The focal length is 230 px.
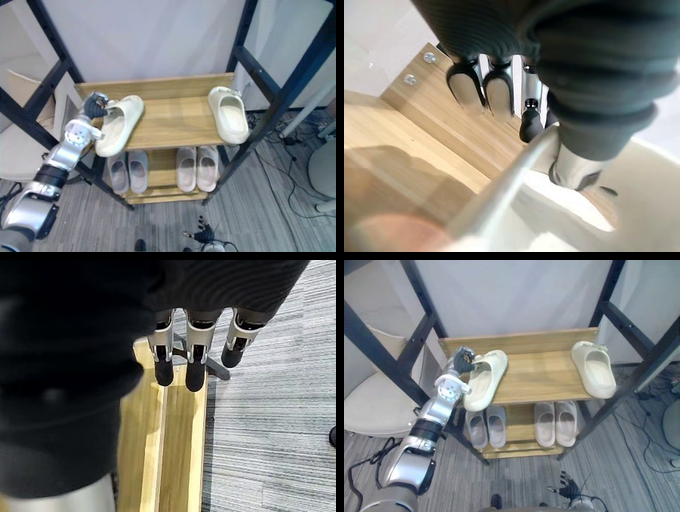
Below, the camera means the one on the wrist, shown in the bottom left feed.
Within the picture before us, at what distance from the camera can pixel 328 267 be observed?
52.8cm

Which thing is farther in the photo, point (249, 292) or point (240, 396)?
point (240, 396)

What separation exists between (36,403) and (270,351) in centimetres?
61.1

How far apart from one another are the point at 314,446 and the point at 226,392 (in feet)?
0.808

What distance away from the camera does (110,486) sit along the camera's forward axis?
0.208ft

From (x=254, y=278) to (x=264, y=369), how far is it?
55.9cm

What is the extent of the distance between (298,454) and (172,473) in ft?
0.987

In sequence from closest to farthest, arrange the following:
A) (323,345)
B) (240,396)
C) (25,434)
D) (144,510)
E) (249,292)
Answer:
(25,434) < (249,292) < (144,510) < (323,345) < (240,396)

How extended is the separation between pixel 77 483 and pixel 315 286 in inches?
26.39

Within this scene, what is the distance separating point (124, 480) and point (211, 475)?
0.292 m

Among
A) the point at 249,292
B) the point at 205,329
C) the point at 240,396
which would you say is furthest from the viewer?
the point at 240,396

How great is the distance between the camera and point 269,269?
6.1 cm

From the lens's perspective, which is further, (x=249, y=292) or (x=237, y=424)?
(x=237, y=424)

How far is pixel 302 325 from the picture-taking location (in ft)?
1.770

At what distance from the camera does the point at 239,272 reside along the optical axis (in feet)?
0.199

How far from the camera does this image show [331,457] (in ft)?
1.514

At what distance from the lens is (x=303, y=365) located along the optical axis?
0.522m

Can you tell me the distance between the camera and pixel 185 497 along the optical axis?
537 millimetres

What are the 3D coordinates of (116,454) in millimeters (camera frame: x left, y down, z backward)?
(14, 20, -65)

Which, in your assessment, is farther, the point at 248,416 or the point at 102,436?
the point at 248,416

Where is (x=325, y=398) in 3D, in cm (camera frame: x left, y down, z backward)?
(-35.3, 3.0, -48.7)

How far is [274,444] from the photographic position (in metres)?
0.531

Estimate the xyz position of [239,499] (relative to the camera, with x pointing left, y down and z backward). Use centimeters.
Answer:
(-18.3, 29.0, -55.6)
